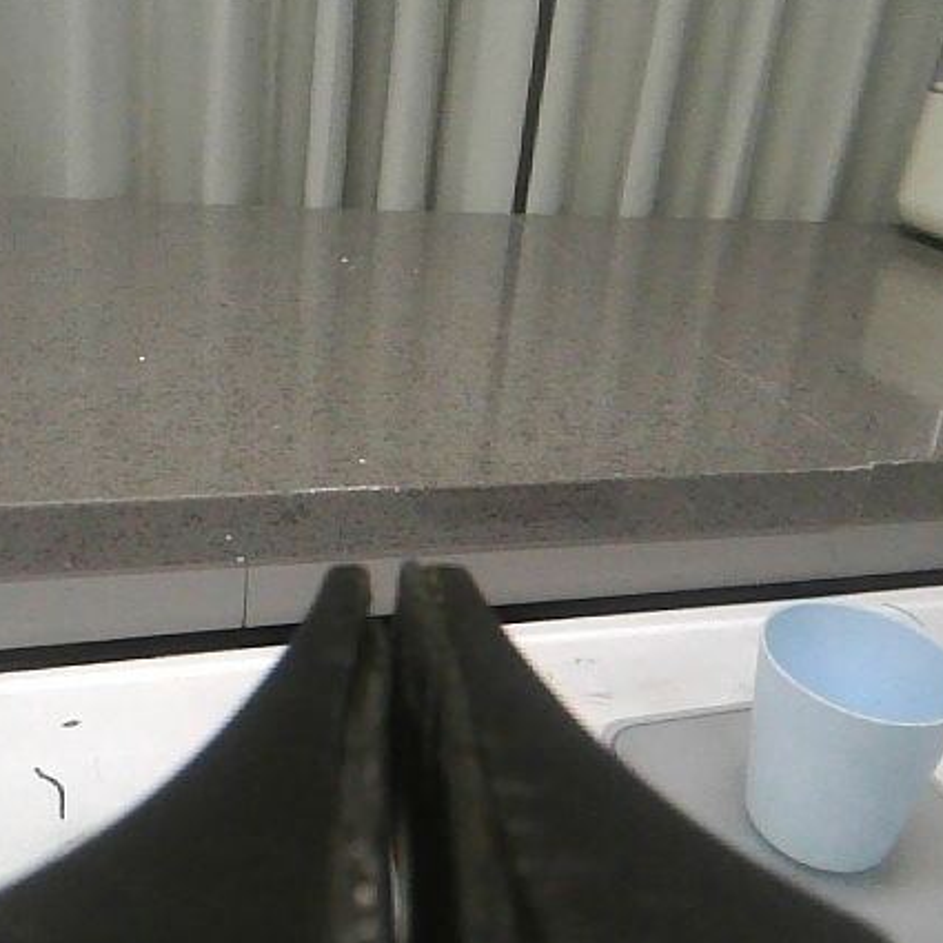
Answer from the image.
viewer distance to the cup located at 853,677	430 millimeters
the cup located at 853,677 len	100 millimeters
